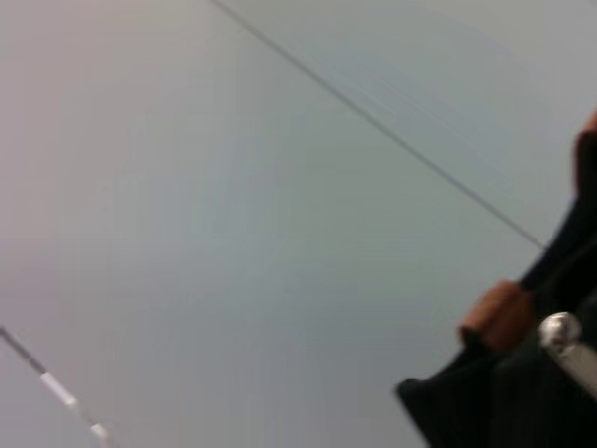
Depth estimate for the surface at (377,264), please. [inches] approximately 18.6 in
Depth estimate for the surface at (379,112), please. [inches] approximately 21.1 in
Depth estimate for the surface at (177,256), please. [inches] approximately 17.9 in
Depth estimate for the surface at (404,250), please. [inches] approximately 18.9 in
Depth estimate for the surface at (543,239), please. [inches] approximately 19.8 in
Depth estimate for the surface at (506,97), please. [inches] approximately 22.0 in
